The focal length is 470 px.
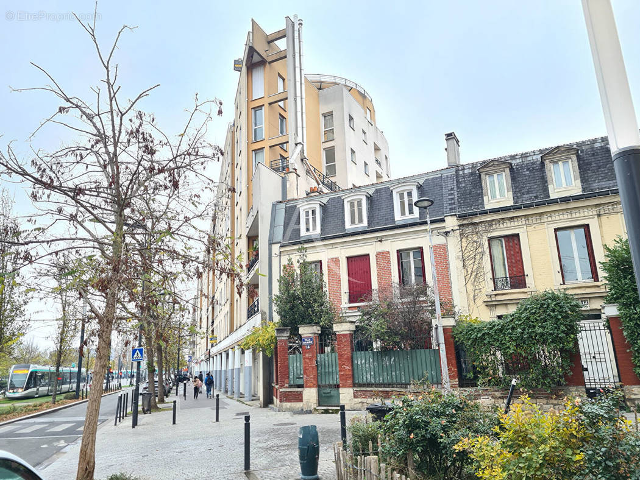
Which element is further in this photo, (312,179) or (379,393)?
(312,179)

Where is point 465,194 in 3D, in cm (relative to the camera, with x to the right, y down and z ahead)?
(595, -188, 1906)

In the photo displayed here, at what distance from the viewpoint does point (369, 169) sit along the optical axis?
4114 cm

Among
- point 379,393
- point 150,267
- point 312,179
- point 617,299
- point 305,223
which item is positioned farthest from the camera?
point 312,179

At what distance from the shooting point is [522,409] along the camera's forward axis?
5.18 metres

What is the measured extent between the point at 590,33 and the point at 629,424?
3394 mm

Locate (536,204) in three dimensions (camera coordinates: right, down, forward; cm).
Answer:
(800, -132, 1733)

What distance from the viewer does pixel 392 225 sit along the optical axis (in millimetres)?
20358

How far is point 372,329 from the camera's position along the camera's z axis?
16.9 m

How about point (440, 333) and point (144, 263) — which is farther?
point (440, 333)

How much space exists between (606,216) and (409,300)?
24.3 ft

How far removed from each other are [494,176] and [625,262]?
645 cm

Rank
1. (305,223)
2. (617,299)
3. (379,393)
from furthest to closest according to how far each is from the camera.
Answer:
1. (305,223)
2. (379,393)
3. (617,299)

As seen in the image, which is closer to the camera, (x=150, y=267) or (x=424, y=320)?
(x=150, y=267)

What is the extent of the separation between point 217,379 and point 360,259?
99.0 feet

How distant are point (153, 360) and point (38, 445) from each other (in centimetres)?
993

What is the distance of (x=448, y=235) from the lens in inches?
738

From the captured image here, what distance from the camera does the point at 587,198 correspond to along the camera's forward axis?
16466mm

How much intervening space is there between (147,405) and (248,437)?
15555 mm

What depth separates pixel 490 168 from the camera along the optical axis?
18.6 metres

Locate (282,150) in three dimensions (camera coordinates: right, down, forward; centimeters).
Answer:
(-251, -601, 3125)

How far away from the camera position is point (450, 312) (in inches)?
705

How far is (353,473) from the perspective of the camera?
658cm
